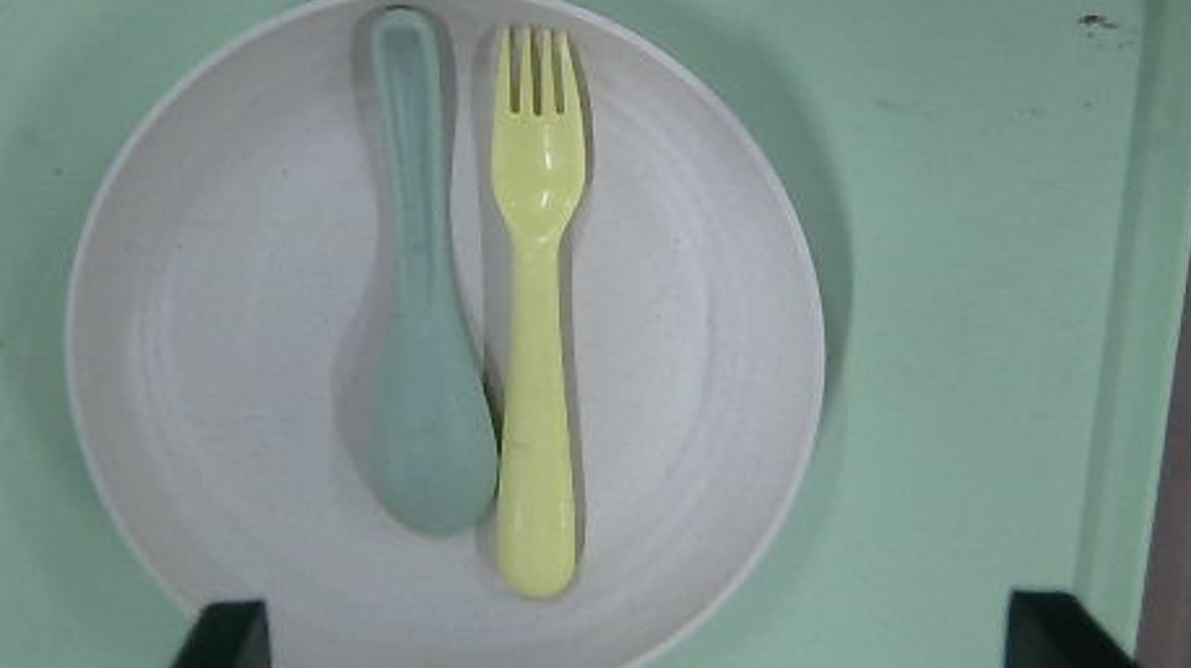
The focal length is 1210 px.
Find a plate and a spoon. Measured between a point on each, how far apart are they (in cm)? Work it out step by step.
Plate: pixel (227, 295), depth ≈ 33.8 cm
Spoon: pixel (435, 435), depth ≈ 34.3 cm
Gap in the image plane ≈ 7.0 cm
Depth gap = 34.3 - 33.8 = 0.5 cm
Straight-line distance = √(gap in the image plane² + depth gap²) = √(7.0² + 0.5²) = 7.0 cm
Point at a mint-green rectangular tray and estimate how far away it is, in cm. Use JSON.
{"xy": [966, 58], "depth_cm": 33.4}
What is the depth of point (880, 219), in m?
0.340
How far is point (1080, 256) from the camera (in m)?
0.342
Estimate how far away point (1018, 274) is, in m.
0.343
